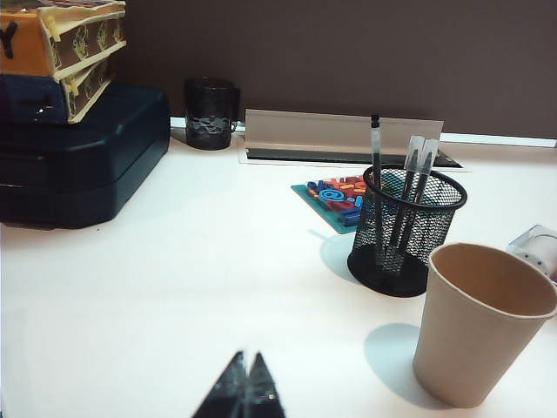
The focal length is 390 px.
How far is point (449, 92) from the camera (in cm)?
74.6
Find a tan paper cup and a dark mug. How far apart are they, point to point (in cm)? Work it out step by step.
Tan paper cup: at (474, 313), depth ≈ 22.8 cm
Dark mug: at (211, 97), depth ≈ 60.7 cm
Difference across the image ≈ 32.1 cm
Depth difference = 60.7 - 22.8 = 37.9 cm
Total distance = √(difference across the image² + depth difference²) = √(32.1² + 37.9²) = 49.7 cm
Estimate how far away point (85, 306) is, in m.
0.316
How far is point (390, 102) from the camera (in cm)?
73.9
